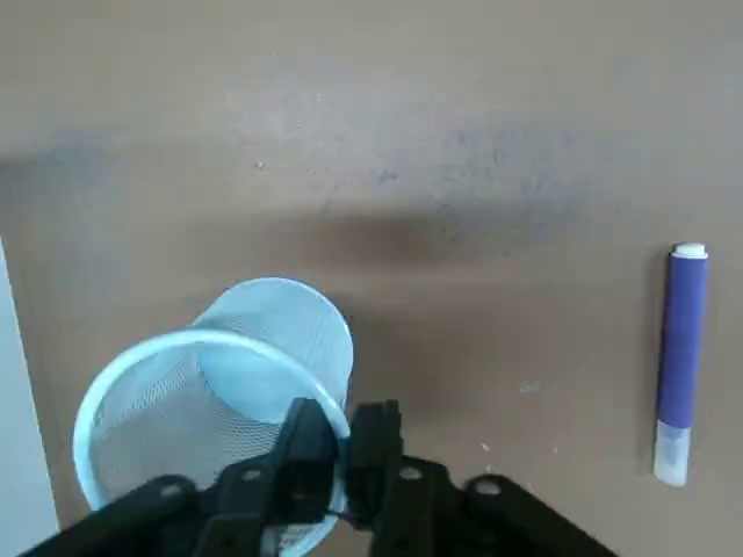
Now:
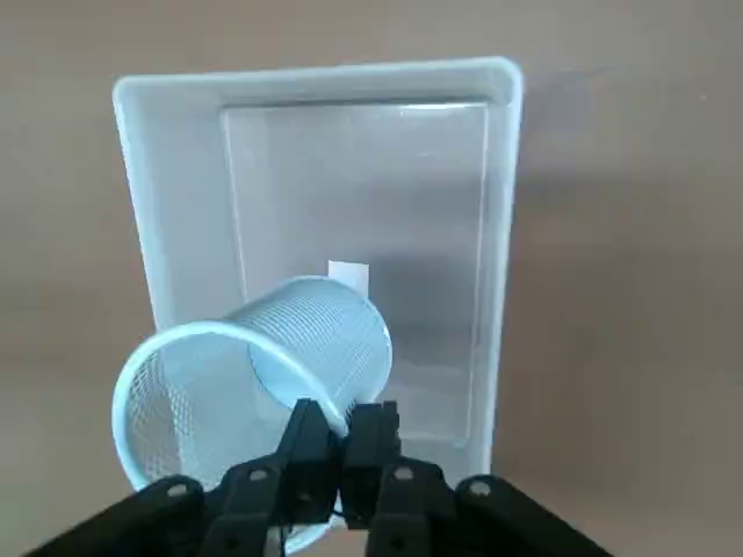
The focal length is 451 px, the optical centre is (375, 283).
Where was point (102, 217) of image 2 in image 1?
out of view
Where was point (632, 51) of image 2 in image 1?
[154, 103]
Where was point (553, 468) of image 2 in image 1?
out of view
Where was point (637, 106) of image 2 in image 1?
[180, 175]
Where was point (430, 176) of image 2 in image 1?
out of view
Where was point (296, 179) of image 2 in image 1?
out of view
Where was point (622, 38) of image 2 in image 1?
[138, 85]
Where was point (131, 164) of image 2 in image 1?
out of view
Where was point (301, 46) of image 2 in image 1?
out of view
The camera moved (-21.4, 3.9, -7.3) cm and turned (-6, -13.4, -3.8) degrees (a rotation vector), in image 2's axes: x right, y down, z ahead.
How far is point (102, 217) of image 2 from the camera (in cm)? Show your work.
Match in image 1: out of view, so can't triangulate
Estimated depth ~ 42.4 cm
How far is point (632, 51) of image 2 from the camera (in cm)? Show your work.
Match in image 1: (154, 103)
Lens distortion: small
Without the rotation = (154, 103) rotated by (6, 13.4, 3.8) degrees = (279, 52)
Disparity in x = 279 - 632 = -353 px
Pixels from centre = 279 - 375 = -96 px
Depth = (focal length * move right - pixels from centre * move ahead) / disparity = (451 * (-21.4) - (-96) * (-7.3)) / (-353) = (-9651.4 - 700.8) / (-353) = -10352.2 / (-353) = 29.3 cm
